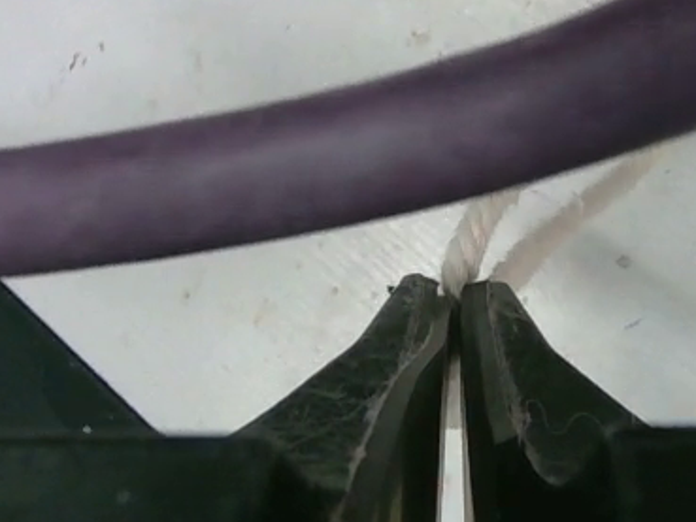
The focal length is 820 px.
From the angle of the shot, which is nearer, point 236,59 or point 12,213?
point 12,213

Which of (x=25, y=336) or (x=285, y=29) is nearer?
(x=285, y=29)

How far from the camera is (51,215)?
2.88 inches

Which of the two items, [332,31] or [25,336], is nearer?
[332,31]

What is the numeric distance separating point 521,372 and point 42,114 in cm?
36.7

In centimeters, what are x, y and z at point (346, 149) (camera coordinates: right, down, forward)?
(0.0, -0.9, 6.7)

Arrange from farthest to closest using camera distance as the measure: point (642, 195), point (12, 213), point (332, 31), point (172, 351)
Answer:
point (172, 351) > point (332, 31) > point (642, 195) > point (12, 213)

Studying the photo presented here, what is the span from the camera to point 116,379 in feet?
1.330

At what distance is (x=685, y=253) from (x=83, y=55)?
0.943 feet

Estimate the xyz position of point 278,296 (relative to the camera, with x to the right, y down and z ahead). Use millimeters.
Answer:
(-29, 15, 370)

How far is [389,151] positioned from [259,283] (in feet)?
1.019

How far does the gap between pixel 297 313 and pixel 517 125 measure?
30.9 centimetres

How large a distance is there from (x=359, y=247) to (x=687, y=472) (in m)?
0.322

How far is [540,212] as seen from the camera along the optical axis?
0.323 meters

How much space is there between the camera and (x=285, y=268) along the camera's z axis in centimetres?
36.7

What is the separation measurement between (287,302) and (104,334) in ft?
0.313

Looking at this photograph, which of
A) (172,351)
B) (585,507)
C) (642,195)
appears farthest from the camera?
(172,351)

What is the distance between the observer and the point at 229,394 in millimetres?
383

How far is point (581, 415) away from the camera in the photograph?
8.2cm

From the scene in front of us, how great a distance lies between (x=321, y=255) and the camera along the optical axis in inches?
14.19

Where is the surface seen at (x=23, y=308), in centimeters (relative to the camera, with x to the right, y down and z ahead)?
(-15.3, 2.1, 42.1)

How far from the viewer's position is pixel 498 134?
0.207 feet

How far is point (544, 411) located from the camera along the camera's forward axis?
82mm
